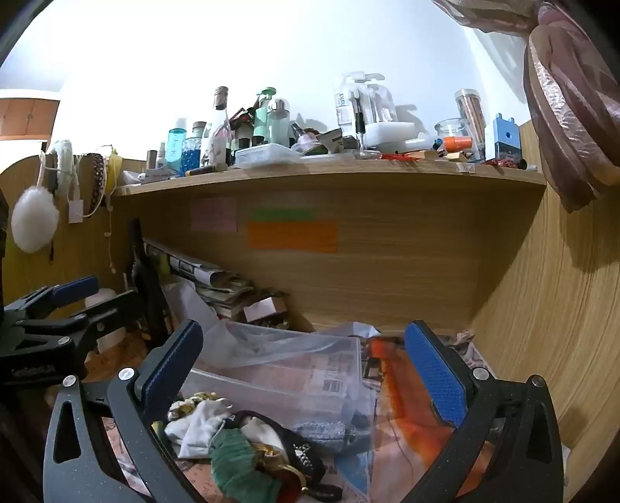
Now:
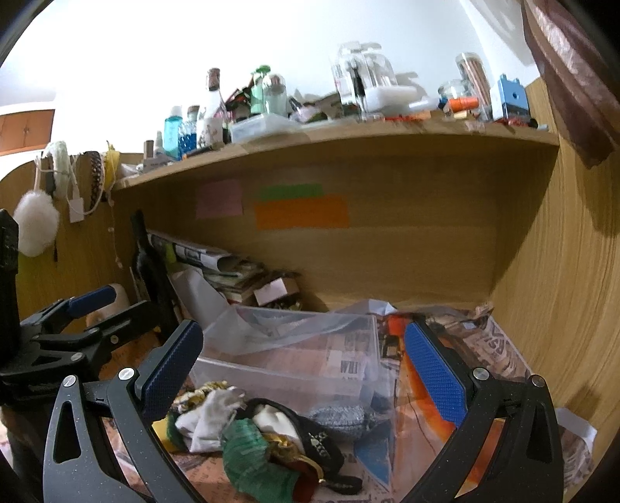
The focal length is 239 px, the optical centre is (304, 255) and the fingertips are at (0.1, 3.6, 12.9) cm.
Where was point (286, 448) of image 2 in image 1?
[272, 457]
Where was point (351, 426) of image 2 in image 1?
[333, 439]
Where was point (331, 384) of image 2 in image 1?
[313, 400]
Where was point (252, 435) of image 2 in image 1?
[240, 444]
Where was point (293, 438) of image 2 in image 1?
[278, 449]
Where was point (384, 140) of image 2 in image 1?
[379, 176]
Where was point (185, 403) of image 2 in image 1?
[175, 411]
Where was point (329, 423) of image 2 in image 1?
[312, 436]
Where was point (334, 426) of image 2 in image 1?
[317, 439]
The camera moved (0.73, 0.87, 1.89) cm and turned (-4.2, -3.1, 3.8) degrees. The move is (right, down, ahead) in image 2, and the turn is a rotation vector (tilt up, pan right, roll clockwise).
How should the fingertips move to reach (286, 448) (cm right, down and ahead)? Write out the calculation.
Same point in image 1: (272, 457)
Lens distortion: too large to triangulate
Depth by eye: about 16.2 cm
Right of the camera: about -1.6 cm
Down from the camera: about 17.3 cm
Offset = (right, down, depth) - fingertips = (-1.6, 17.3, 16.2) - (0.1, 3.6, 12.9) = (-1.7, 13.7, 3.3) cm
If I closed now, would that point be between the fingertips? no
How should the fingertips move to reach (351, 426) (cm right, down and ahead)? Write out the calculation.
Same point in image 1: (333, 439)
Lens distortion: too large to triangulate
Depth by eye: about 20.3 cm
Right of the camera: about 5.0 cm
Down from the camera: about 18.1 cm
Offset = (right, down, depth) - fingertips = (5.0, 18.1, 20.3) - (0.1, 3.6, 12.9) = (4.9, 14.5, 7.4) cm
If I closed now, would that point be between the fingertips? no
